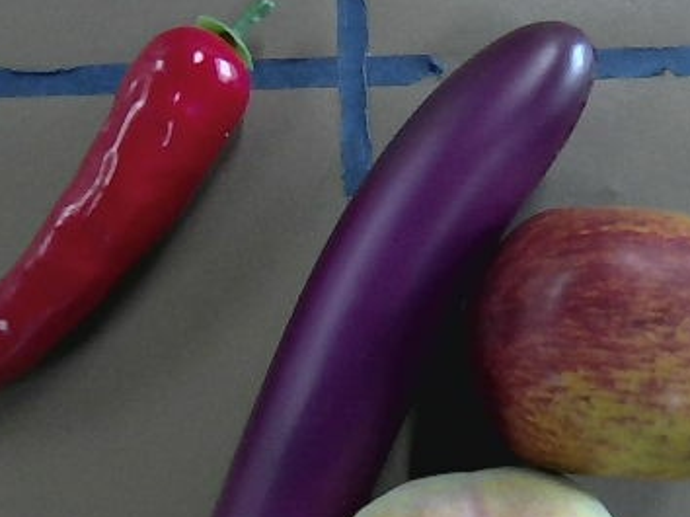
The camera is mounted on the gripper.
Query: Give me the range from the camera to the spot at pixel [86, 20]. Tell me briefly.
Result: The depth is 29.9 cm.
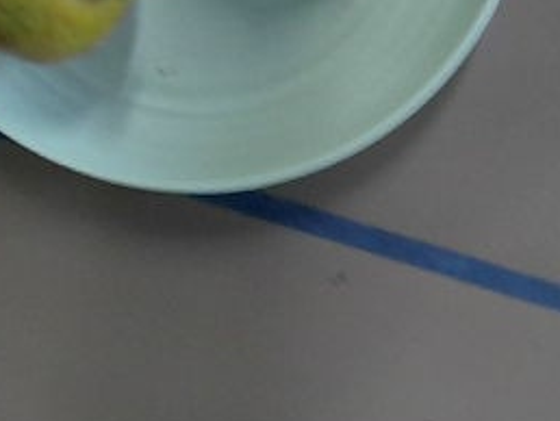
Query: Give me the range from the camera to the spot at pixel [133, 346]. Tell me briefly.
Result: The depth is 36.7 cm.
